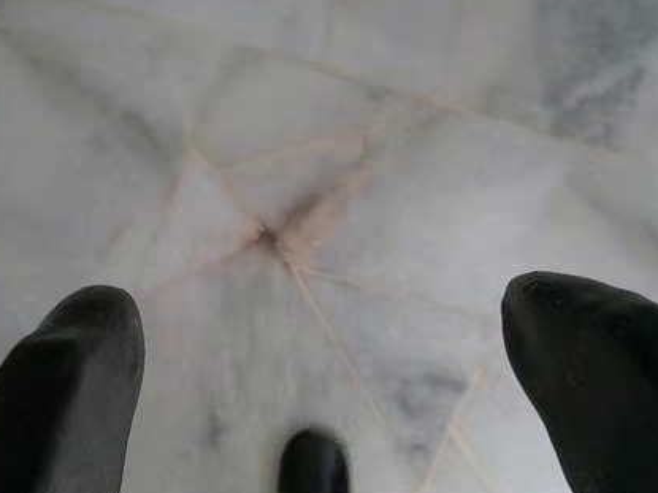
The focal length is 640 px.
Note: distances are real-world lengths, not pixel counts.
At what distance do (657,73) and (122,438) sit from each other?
884mm

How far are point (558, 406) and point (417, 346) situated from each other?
61.6 centimetres

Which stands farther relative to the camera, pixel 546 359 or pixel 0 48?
pixel 0 48

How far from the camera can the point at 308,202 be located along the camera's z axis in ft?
2.406

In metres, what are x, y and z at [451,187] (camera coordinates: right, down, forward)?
(0.137, -0.066, 0.746)

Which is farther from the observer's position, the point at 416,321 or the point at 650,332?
the point at 416,321

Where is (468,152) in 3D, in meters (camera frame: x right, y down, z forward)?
(0.159, -0.108, 0.760)

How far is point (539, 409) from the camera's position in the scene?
0.097 meters

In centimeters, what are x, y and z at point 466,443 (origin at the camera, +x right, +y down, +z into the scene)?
(14.1, 20.4, 67.4)

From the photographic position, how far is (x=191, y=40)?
2.661 ft

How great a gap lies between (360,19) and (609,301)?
0.799 metres

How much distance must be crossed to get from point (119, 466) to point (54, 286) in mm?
675

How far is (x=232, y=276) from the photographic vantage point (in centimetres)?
70.7

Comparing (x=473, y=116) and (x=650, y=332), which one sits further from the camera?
(x=473, y=116)

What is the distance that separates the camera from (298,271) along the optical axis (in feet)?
2.335

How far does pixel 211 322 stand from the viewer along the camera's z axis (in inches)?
27.26

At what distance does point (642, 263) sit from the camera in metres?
0.736

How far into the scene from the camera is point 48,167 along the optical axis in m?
0.757

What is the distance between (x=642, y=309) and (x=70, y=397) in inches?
2.61

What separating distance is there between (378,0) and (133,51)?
12.71 inches

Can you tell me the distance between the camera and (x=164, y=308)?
69.4cm

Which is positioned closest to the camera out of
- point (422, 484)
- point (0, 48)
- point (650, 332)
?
point (650, 332)

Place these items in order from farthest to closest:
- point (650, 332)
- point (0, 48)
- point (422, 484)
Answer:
point (0, 48), point (422, 484), point (650, 332)
